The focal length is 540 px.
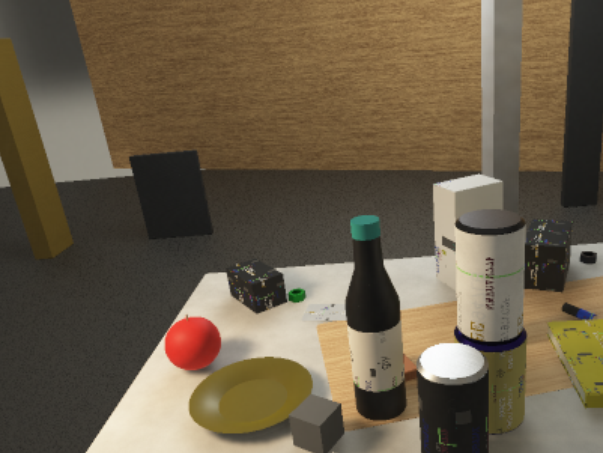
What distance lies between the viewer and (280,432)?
0.606 meters

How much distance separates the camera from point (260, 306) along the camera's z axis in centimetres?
89.1

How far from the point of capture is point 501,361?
514mm

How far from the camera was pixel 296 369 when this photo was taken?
69.6cm

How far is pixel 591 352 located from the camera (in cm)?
62.7

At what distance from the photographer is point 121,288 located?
2793mm

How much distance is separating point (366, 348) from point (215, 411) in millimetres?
211

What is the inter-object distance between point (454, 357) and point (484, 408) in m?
0.053

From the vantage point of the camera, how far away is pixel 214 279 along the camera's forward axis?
1054 millimetres

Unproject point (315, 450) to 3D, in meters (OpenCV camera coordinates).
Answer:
(0.014, 0.238, 0.563)

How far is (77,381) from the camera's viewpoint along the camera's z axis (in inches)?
79.22

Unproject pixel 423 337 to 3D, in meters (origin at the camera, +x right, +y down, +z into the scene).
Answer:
(0.173, 0.159, 0.749)
